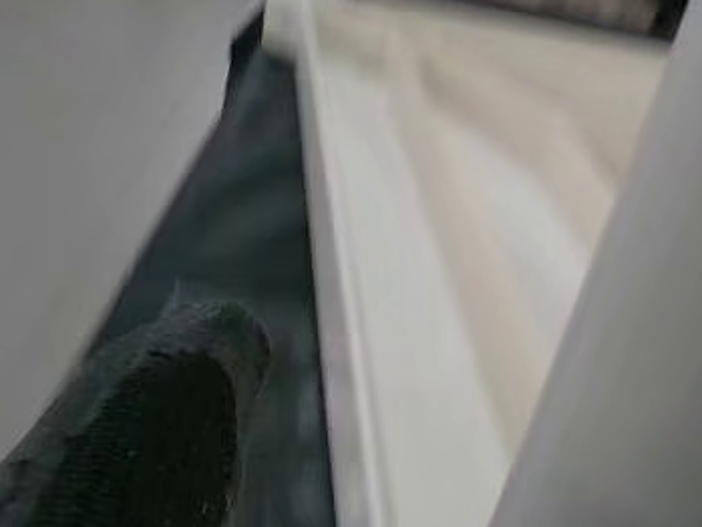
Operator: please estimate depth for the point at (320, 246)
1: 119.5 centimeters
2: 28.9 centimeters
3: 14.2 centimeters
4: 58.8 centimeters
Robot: 2
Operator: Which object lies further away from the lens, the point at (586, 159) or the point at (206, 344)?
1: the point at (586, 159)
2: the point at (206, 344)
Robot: 1
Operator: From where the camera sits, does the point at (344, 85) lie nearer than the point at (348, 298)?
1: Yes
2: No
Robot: 2
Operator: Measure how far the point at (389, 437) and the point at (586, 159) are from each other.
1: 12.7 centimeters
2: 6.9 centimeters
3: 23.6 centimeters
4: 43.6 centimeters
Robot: 3
